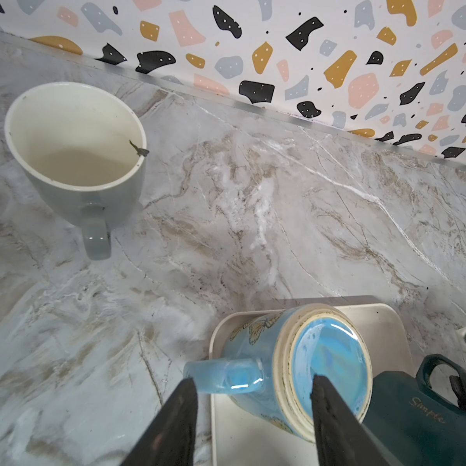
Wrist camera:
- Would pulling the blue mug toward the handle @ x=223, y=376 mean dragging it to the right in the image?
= no
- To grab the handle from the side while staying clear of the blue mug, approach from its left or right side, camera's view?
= left
